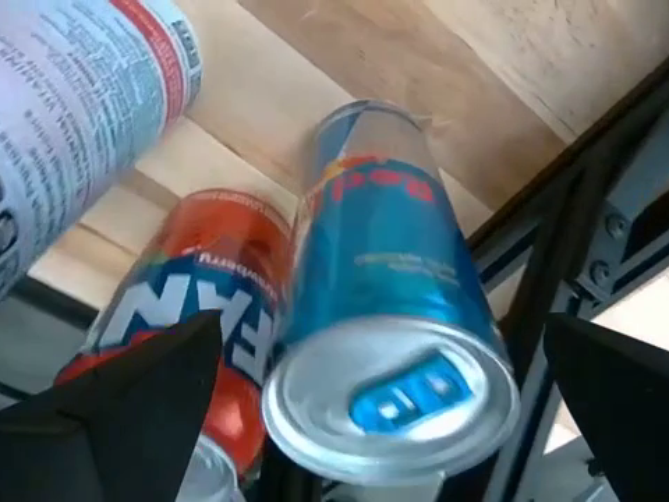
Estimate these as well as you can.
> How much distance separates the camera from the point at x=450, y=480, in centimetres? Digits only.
15.1
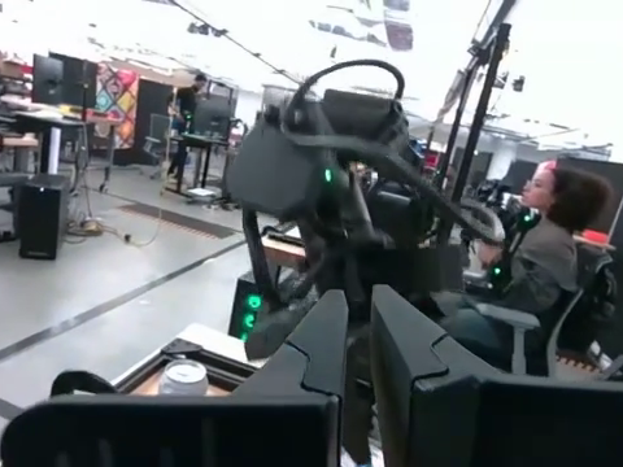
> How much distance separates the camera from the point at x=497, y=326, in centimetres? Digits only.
174.5
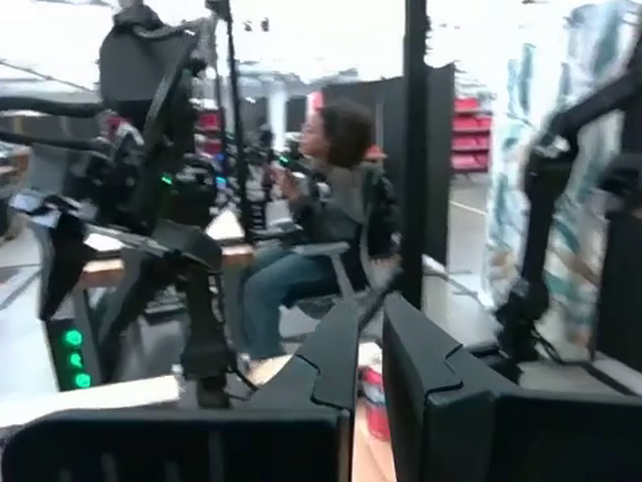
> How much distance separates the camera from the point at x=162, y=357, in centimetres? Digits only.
243.4
